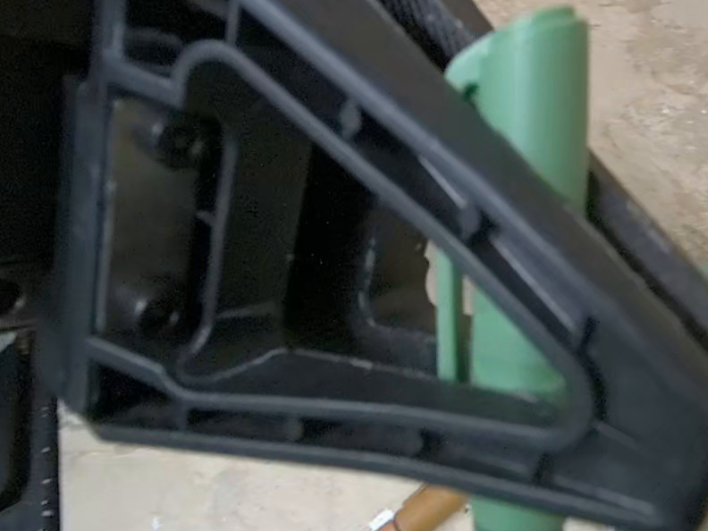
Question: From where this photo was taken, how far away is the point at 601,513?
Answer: 0.056 m

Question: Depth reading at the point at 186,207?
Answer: 0.083 m

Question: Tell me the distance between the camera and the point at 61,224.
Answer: 0.087 m

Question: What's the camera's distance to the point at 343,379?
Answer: 0.079 m

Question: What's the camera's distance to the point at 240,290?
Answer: 0.086 m

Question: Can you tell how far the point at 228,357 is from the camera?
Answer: 0.087 m

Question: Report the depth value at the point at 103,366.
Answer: 0.088 m

